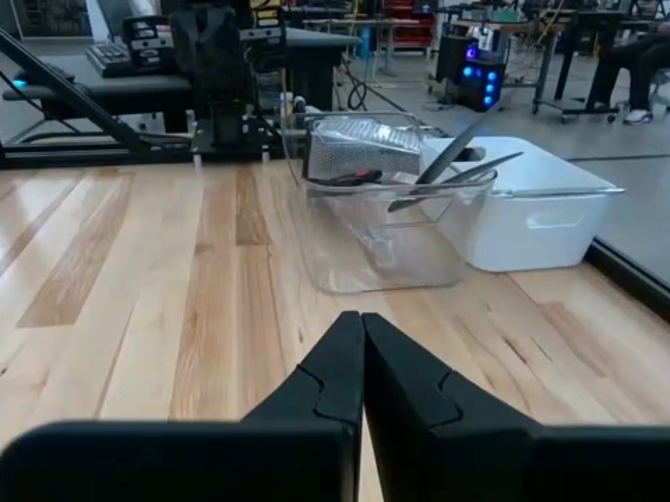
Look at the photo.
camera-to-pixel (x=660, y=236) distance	255.5 cm
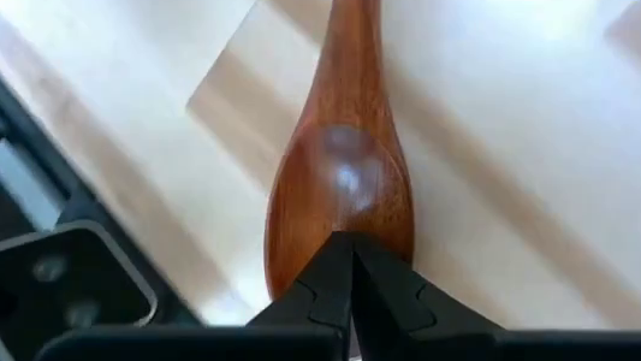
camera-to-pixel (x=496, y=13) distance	8.6 cm
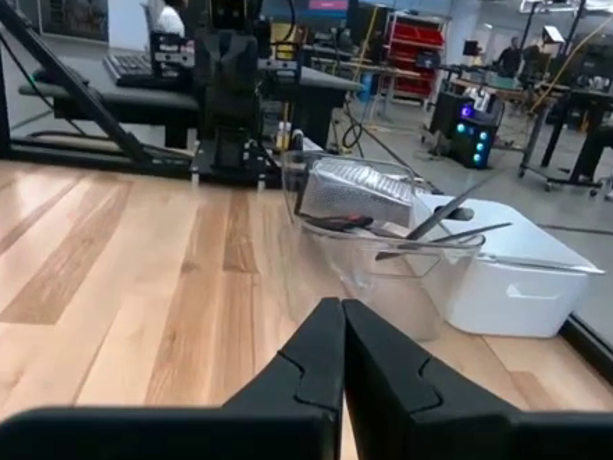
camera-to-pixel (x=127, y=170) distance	72.6 cm
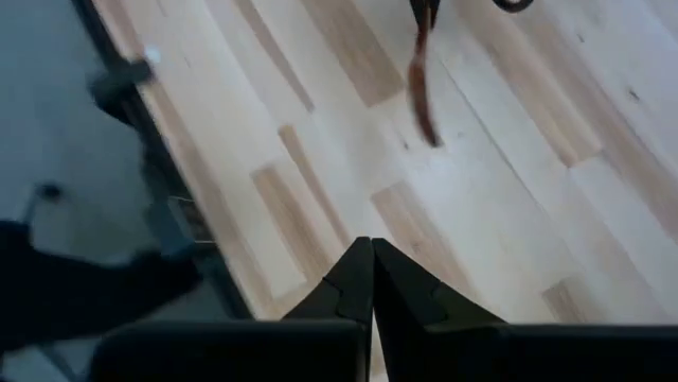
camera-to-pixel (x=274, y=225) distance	31.8 cm
